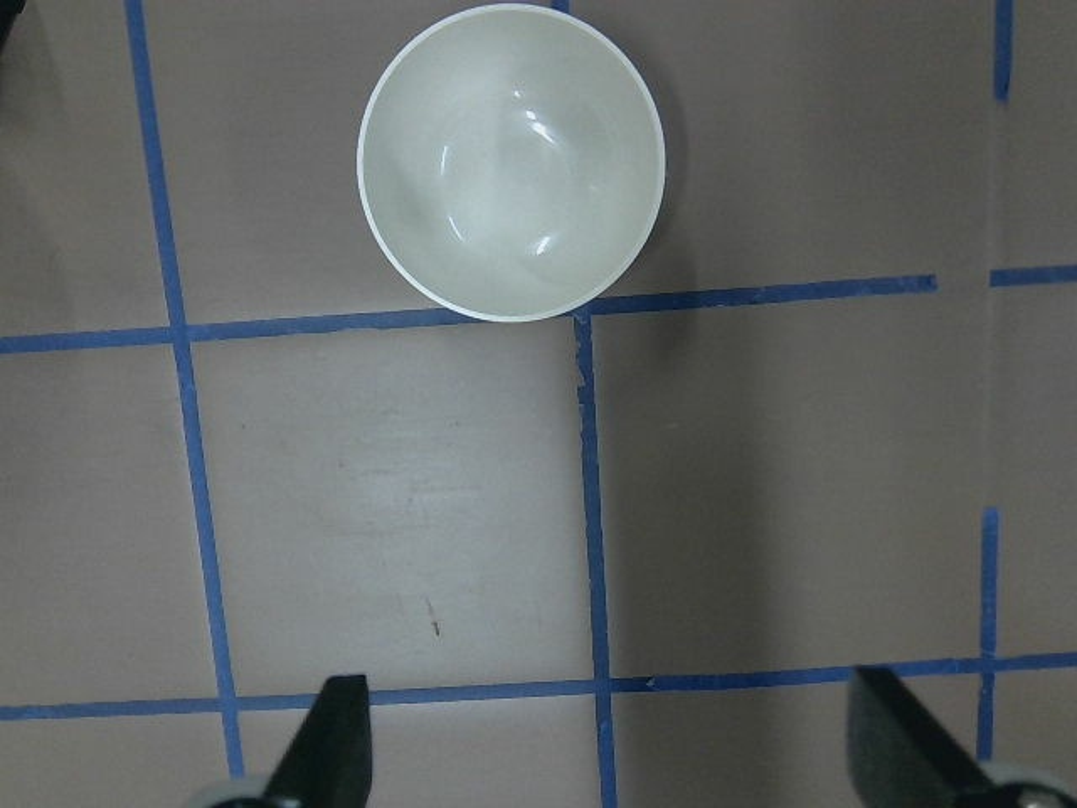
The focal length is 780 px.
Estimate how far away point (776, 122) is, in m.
0.44
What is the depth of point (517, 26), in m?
0.38
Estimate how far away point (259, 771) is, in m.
0.51
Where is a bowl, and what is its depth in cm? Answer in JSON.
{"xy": [509, 159], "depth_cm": 44.5}
